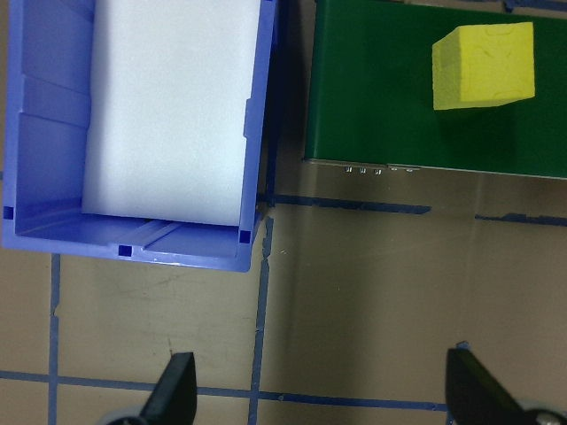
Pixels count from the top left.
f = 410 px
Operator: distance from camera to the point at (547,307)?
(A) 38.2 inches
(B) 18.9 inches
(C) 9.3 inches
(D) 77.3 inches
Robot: B
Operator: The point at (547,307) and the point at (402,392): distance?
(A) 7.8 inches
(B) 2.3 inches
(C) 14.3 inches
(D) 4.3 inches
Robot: A
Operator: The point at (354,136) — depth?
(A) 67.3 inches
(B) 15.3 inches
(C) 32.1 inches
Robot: B
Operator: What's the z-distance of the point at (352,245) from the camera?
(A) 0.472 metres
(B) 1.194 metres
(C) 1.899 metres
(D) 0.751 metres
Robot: A
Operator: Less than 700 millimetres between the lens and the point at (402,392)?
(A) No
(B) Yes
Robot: B
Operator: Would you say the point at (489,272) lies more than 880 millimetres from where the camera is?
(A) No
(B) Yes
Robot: A
